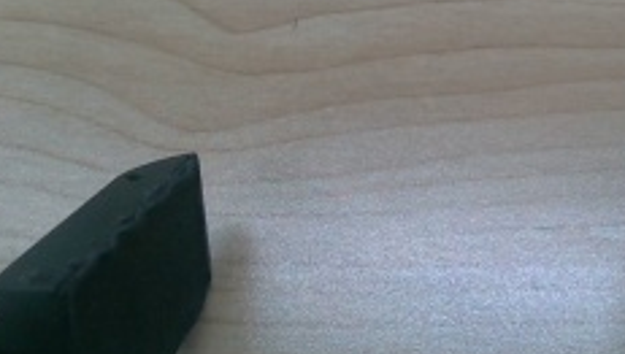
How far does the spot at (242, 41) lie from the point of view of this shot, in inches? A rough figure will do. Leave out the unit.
5
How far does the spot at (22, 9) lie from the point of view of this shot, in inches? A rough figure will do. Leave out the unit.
6
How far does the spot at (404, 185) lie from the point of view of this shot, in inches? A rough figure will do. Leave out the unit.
5
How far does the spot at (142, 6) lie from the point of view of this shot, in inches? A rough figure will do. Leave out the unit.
6
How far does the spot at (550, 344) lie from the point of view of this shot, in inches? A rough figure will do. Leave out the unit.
4
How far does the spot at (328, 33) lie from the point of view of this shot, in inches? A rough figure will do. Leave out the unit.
5
